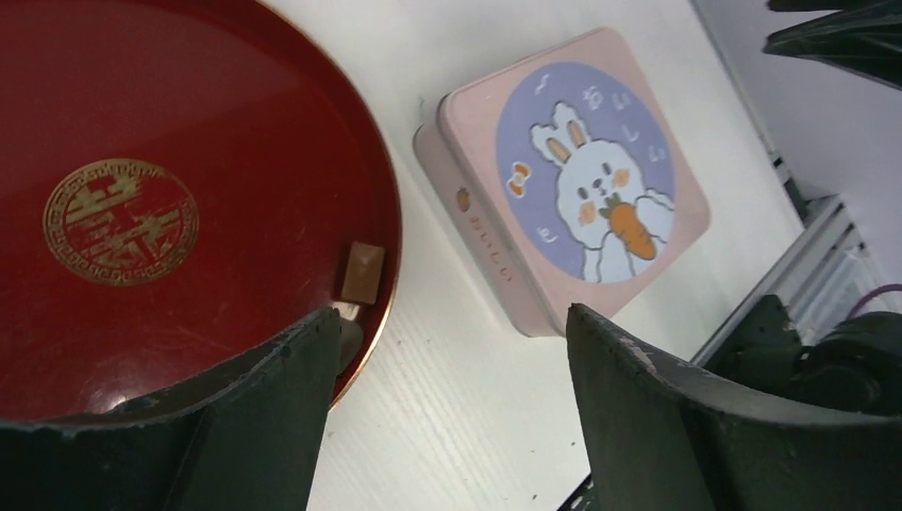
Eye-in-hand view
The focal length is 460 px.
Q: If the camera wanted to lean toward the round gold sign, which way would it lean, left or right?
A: Left.
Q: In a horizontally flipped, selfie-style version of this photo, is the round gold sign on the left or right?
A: Right.
